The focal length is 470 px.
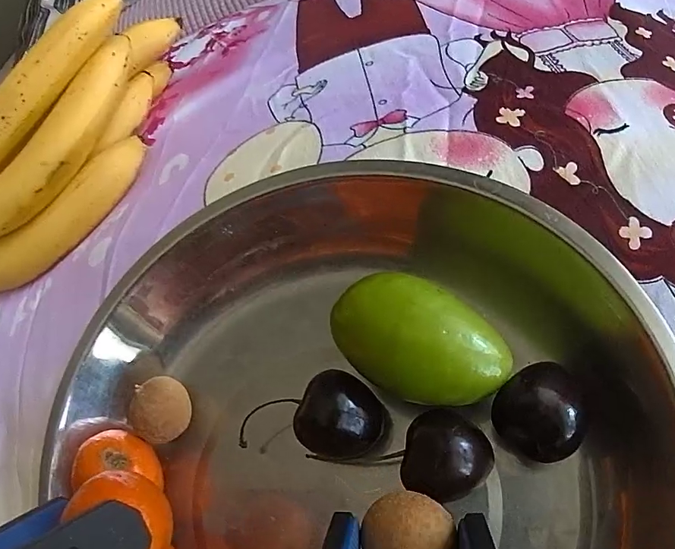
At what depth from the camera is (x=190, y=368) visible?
0.181 metres

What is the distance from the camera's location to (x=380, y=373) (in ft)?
0.439

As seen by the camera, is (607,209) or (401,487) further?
(607,209)

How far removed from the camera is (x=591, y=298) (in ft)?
0.404

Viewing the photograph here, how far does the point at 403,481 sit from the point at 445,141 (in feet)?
0.452

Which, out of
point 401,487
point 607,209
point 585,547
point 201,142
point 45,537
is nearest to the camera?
point 45,537

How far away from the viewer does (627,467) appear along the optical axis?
0.108m

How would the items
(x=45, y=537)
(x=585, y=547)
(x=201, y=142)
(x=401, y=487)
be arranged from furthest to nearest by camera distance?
1. (x=201, y=142)
2. (x=401, y=487)
3. (x=585, y=547)
4. (x=45, y=537)

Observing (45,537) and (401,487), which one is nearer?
(45,537)

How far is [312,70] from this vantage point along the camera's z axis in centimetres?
25.6

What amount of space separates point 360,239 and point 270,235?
3.4 centimetres

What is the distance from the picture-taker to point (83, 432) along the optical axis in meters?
0.161

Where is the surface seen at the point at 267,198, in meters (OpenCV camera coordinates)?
(-0.026, -0.029, 0.171)

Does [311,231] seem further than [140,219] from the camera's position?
No

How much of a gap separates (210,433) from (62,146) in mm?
184

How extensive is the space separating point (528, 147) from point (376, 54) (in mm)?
116

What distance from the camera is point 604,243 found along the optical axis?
149 millimetres

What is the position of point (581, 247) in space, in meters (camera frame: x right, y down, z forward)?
(0.070, -0.011, 0.123)

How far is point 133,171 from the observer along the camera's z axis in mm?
259

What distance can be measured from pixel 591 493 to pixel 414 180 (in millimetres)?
116

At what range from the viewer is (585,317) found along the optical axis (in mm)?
126

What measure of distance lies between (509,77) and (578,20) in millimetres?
78

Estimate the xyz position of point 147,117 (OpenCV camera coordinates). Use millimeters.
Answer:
(-133, -117, 298)
